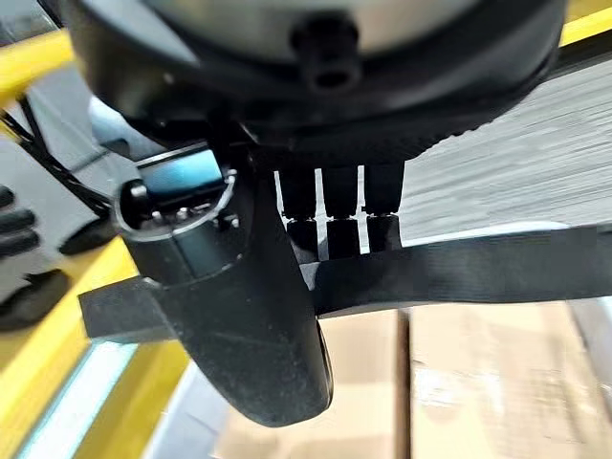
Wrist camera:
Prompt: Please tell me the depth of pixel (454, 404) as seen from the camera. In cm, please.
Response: 33.6 cm

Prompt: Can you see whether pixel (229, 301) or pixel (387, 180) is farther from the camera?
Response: Pixel (387, 180)

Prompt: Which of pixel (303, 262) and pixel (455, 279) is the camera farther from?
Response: Pixel (303, 262)

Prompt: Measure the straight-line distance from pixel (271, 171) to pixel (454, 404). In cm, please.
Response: 38.2 cm

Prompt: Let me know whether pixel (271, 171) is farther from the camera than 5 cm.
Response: Yep

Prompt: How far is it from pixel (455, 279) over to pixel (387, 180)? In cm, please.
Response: 4.7 cm

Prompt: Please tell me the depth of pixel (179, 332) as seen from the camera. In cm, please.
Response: 7.4 cm

